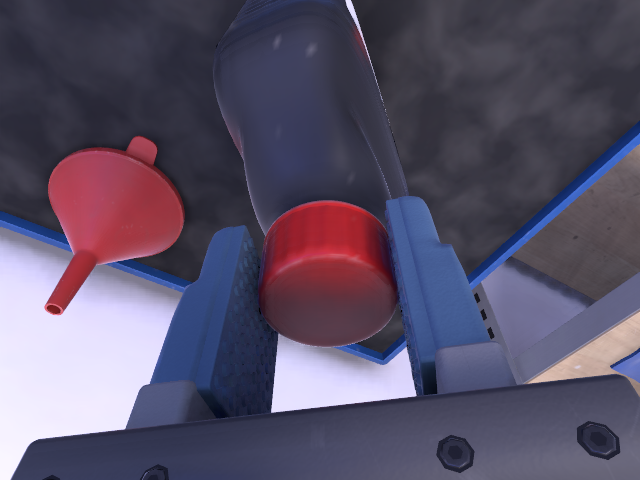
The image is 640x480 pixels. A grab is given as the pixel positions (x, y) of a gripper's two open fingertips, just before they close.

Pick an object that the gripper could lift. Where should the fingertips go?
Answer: [[17, 238], [135, 296]]

